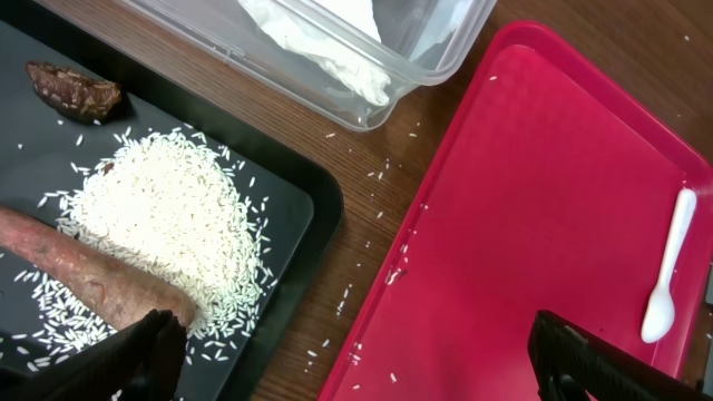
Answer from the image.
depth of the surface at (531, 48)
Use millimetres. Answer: 317 millimetres
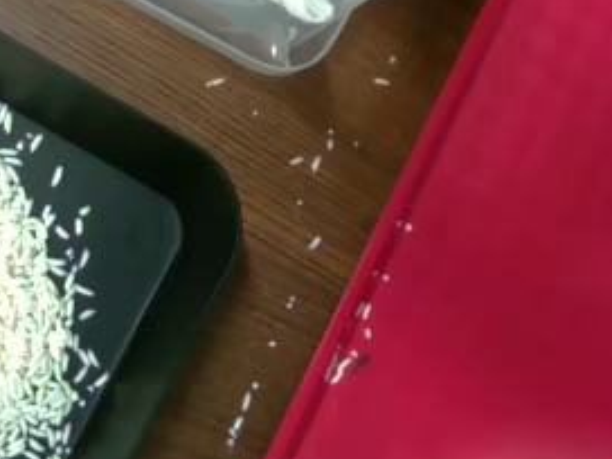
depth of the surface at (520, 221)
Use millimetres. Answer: 295 millimetres
